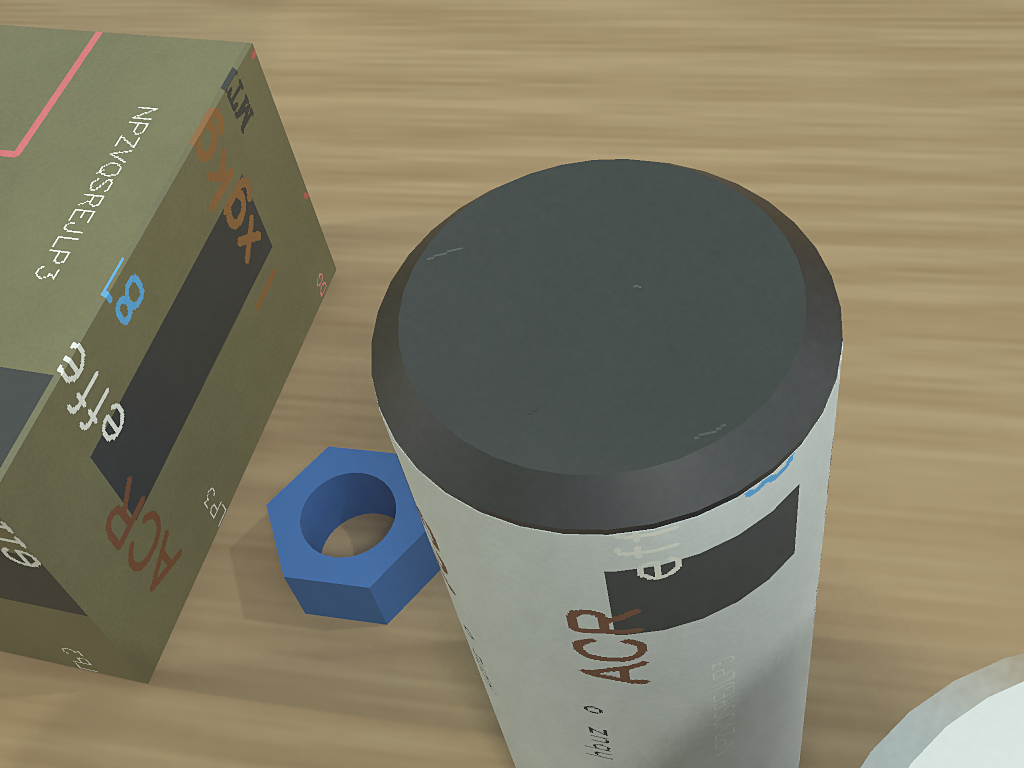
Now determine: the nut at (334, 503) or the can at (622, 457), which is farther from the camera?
The nut
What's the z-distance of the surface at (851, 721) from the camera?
Roughly 24.7 cm
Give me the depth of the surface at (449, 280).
Roughly 14.8 cm
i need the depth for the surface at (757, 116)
Roughly 34.9 cm
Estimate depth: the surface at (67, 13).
Roughly 42.2 cm
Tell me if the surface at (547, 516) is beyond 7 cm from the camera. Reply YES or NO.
YES
